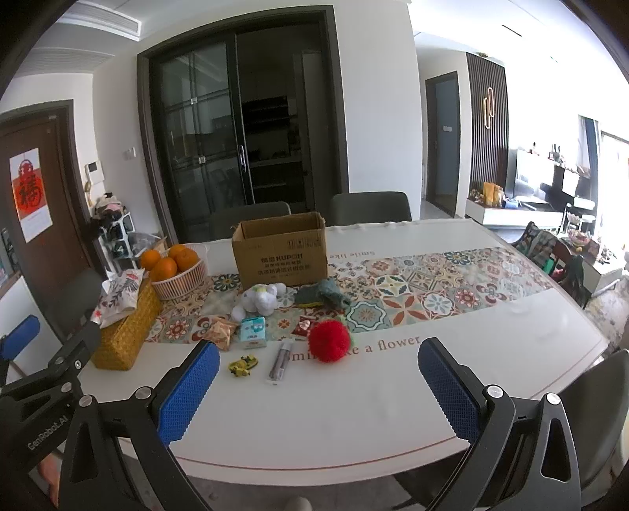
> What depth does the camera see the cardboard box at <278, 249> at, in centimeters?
57.7 centimeters
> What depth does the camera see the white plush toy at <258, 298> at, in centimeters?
51.5 centimeters
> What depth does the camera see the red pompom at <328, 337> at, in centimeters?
41.7 centimeters
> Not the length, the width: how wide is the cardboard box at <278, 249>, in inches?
8.9 inches
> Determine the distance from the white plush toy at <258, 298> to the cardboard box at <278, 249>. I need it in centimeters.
13.3 centimeters
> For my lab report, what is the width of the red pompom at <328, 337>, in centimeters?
7.7 centimeters
